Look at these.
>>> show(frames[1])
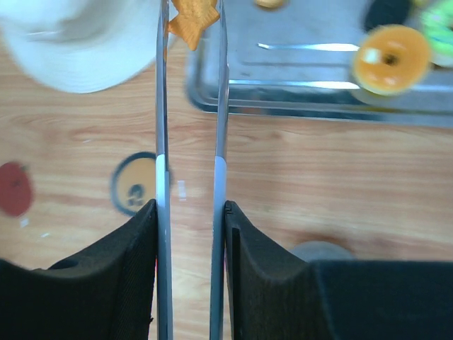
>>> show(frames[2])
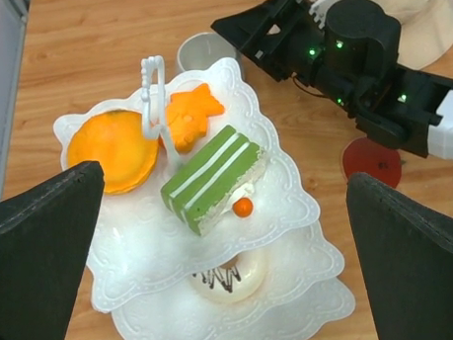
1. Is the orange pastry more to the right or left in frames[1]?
right
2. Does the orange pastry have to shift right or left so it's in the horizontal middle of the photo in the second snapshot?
right
